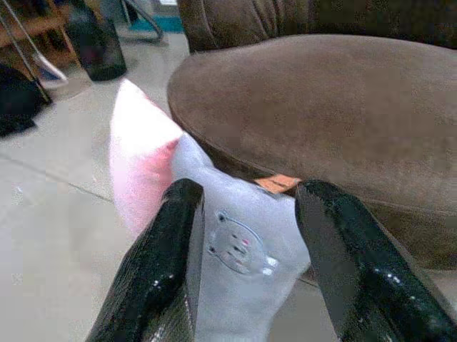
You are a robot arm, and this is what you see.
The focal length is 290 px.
I'd like the real length of the orange tag, please. In centimeters, please. A rough figure will do. Answer: Roughly 5 cm.
How much distance separates the camera from the orange tag, in centimeters? A rough figure will do. Answer: Roughly 37 cm.
